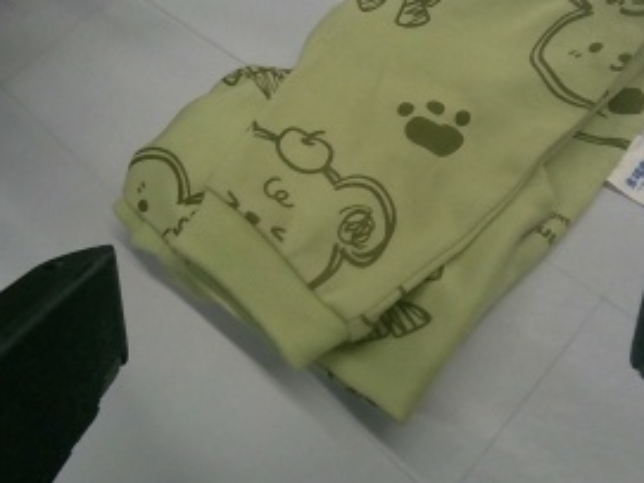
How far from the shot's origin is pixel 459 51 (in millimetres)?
213

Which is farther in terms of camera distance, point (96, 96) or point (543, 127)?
point (96, 96)

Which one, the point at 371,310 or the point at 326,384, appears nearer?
the point at 371,310

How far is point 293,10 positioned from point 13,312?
0.245 m

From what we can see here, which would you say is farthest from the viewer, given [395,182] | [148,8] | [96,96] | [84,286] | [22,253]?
[148,8]

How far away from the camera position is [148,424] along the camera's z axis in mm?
192

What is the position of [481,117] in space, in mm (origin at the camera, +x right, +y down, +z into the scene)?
(62, -48, 198)

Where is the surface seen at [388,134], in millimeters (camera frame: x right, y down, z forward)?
(26, -41, 197)

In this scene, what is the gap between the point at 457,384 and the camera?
0.591 feet

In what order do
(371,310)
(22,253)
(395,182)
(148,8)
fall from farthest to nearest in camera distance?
(148,8), (22,253), (395,182), (371,310)

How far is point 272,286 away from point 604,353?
0.382ft

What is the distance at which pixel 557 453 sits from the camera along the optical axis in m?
0.166

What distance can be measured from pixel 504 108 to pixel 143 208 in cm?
14.4

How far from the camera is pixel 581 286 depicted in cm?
18.7

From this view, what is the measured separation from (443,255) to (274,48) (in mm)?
151

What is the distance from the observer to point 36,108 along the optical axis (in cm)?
27.2

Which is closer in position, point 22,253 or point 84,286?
point 84,286

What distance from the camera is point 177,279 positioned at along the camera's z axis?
209 mm

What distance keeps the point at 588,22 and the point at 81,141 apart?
0.234 meters

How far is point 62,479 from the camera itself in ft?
0.619

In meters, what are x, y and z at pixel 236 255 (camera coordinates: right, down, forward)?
(-0.028, 0.005, 0.173)

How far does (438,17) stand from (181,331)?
0.170 metres

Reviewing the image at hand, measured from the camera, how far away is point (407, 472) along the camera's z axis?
0.561 ft
